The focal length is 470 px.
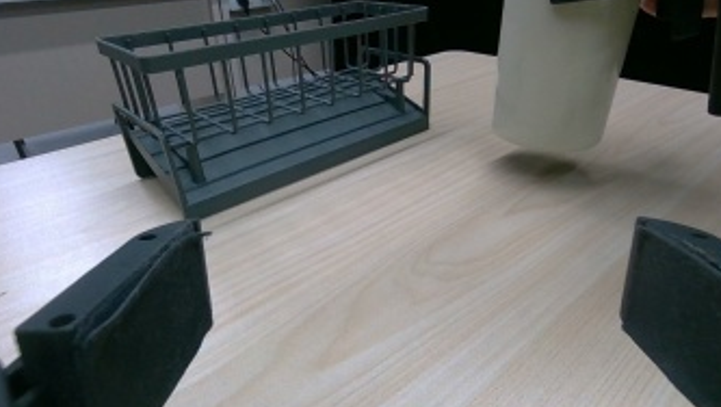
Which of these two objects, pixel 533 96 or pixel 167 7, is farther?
pixel 167 7

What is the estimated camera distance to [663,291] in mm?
76

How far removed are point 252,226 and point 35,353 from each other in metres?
0.238

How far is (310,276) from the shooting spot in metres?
0.250

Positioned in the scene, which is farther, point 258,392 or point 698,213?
point 698,213

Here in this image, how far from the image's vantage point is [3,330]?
22.5 cm

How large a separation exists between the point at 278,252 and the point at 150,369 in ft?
0.639

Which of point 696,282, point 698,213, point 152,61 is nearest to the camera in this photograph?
point 696,282

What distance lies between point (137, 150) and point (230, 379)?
0.220m

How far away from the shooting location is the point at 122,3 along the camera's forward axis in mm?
1395

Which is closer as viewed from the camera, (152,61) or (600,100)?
(152,61)

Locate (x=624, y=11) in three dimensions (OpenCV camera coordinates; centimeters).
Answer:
(15.1, -11.0, 26.1)

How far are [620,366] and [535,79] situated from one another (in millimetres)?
176

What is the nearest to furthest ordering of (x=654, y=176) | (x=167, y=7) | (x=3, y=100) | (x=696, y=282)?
(x=696, y=282) < (x=654, y=176) < (x=3, y=100) < (x=167, y=7)

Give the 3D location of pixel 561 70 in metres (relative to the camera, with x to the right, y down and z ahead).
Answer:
(0.121, -0.080, 0.278)

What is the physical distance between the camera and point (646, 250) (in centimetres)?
8.1

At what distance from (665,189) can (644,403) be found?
7.61 inches

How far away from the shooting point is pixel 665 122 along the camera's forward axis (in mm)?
420

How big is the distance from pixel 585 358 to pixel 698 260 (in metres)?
0.141

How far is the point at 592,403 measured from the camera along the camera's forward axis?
17.3 centimetres

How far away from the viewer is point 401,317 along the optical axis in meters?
0.219

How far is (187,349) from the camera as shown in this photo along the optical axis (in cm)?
8.9

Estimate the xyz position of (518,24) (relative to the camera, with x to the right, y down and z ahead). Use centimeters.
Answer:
(9.6, -10.8, 28.1)
